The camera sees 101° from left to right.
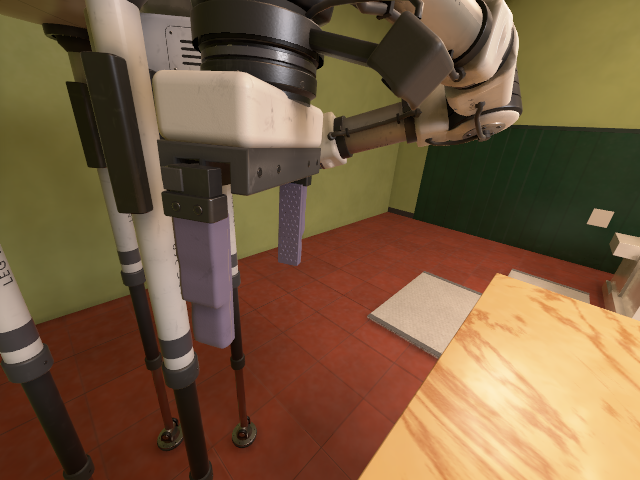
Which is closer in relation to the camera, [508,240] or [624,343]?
[624,343]

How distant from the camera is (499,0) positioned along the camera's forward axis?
0.739 ft

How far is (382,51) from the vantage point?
0.108 meters

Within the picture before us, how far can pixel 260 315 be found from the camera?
1754mm

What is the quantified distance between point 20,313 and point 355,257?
2.400 metres

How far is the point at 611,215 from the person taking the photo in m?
2.639

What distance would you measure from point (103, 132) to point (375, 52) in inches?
12.66

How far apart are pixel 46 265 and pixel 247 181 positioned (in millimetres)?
2065

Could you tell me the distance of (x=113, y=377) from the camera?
49.81 inches

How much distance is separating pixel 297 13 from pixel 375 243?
118.62 inches

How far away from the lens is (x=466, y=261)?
2.770m

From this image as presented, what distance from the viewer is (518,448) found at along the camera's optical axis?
0.846 feet

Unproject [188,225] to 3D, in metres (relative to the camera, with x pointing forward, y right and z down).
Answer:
(0.116, -0.058, -0.006)

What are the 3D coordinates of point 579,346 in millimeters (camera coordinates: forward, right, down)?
(398, 393, 161)

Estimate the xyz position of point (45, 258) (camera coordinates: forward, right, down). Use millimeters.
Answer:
(1482, -1549, 104)

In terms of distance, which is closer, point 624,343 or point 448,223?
point 624,343

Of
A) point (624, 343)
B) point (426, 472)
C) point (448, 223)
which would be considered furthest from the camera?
point (448, 223)

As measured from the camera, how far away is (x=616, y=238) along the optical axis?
216.1 centimetres

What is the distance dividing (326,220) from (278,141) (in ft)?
10.234

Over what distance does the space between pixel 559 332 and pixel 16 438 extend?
176.1 cm

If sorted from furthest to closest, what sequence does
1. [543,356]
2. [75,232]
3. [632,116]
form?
[632,116]
[75,232]
[543,356]

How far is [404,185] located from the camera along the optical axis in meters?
4.054

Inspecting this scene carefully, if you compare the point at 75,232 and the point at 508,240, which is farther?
the point at 508,240
